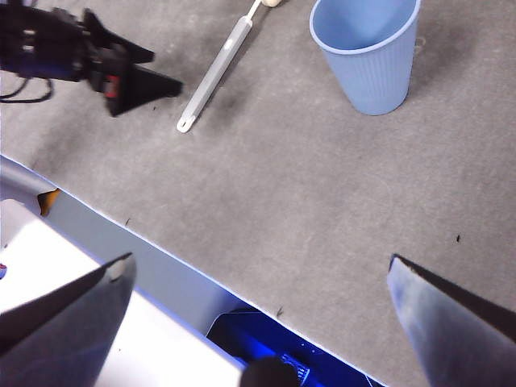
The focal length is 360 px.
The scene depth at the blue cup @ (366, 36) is 13.6 inches.
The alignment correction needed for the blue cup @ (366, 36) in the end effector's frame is 3.8 inches right and 3.3 inches up.
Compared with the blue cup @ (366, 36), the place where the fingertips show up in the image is lower.
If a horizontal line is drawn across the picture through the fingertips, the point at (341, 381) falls below it.
